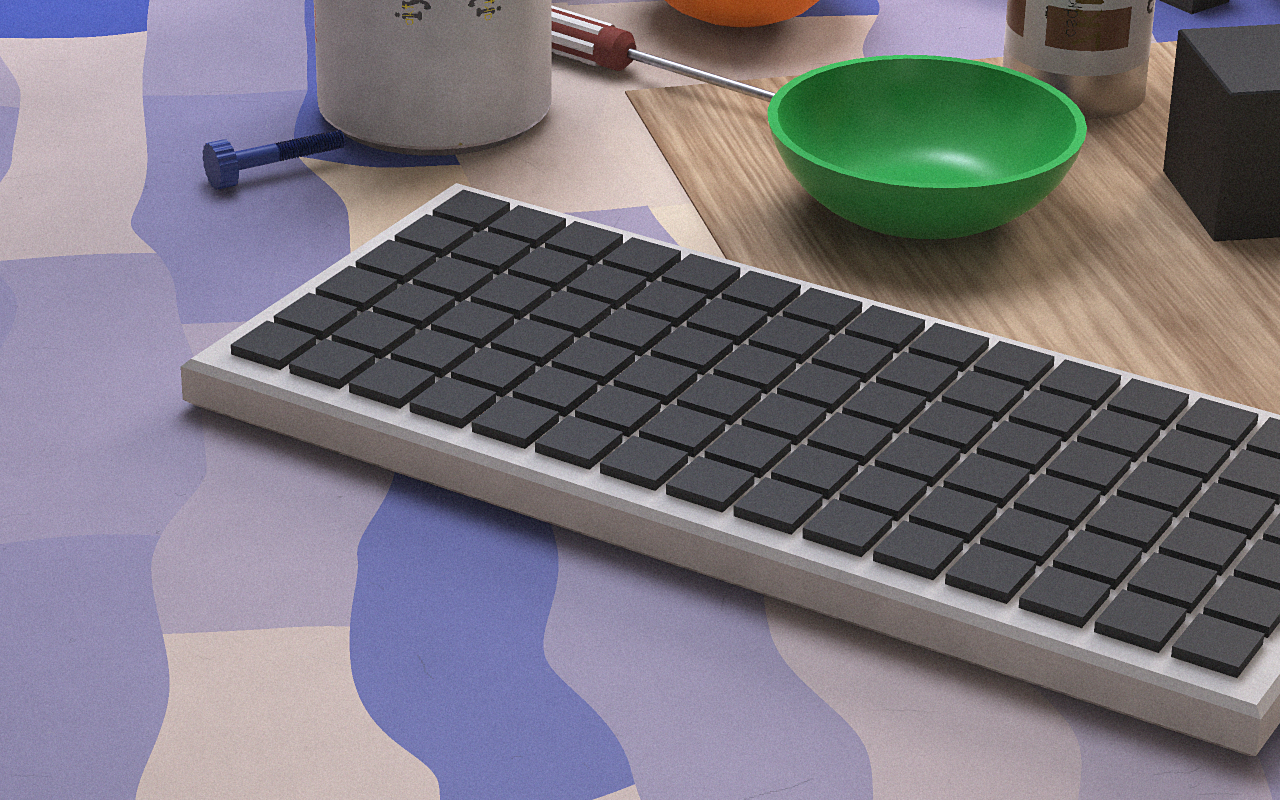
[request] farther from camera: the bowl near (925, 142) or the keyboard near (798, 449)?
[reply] bowl
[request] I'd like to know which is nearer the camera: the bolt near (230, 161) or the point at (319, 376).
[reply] point at (319, 376)
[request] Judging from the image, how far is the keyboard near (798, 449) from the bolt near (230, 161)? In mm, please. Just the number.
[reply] 241
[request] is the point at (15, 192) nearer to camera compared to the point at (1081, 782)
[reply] no
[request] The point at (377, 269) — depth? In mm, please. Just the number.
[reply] 874
